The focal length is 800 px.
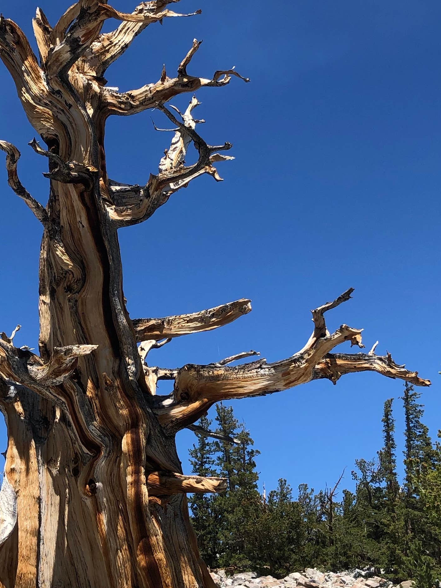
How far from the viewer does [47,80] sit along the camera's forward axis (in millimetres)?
7505

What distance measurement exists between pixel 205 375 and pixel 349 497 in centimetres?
2884

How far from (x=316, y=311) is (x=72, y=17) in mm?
3586

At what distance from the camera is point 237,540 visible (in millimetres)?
21152

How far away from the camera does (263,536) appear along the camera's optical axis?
20932mm

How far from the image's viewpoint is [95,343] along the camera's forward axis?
24.2 ft

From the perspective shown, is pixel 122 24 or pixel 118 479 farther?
pixel 122 24

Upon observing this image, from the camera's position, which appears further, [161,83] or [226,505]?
[226,505]

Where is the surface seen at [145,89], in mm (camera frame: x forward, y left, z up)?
(8115, 775, 2089)

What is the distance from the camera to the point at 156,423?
24.7 ft

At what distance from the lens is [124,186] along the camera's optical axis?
26.0 ft

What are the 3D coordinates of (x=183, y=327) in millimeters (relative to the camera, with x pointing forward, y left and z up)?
(8022, 388, -334)

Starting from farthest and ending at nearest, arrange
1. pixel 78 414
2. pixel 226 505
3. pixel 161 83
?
1. pixel 226 505
2. pixel 161 83
3. pixel 78 414

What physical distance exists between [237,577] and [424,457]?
45.7 ft

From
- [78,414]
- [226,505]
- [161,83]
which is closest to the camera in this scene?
[78,414]

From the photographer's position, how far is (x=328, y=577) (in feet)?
65.1

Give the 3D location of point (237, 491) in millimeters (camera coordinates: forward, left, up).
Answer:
(23993, -465, -5898)

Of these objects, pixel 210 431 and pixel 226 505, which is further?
pixel 226 505

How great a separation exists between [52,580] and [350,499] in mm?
29017

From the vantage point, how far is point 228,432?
27.4 metres

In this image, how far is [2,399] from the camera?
757cm

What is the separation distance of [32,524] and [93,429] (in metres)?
1.22

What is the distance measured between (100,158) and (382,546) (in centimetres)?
1749
